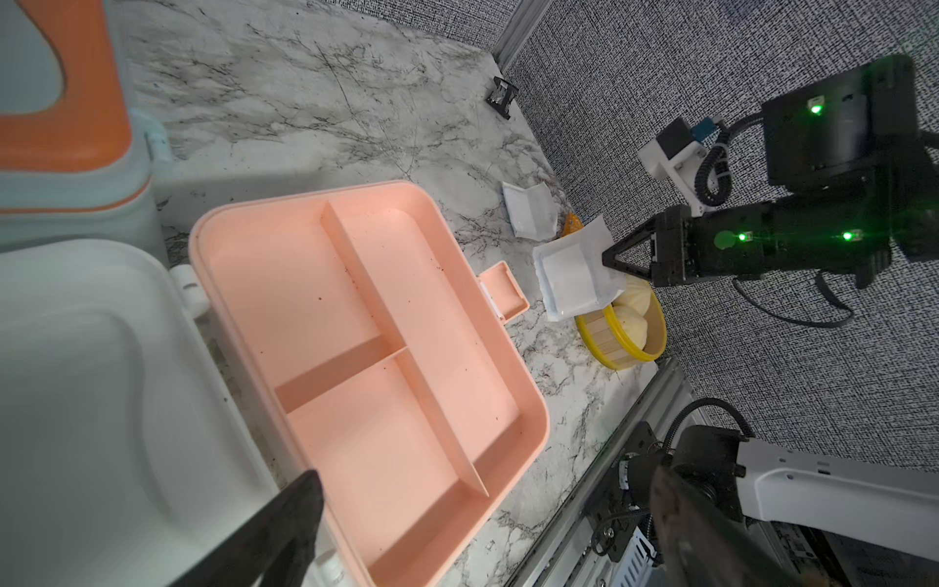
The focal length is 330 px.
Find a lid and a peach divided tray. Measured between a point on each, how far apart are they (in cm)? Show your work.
Lid: pixel (135, 473), depth ≈ 14.0 cm
Peach divided tray: pixel (392, 394), depth ≈ 20.6 cm
Offset across the image ≈ 9.4 cm
Depth offset = 20.6 - 14.0 = 6.6 cm
Straight-line distance = √(offset across the image² + depth offset²) = √(9.4² + 6.6²) = 11.5 cm
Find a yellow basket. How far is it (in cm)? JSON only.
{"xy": [604, 337], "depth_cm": 49.6}
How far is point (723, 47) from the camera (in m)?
0.51
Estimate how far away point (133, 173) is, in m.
0.15
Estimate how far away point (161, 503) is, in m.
0.14
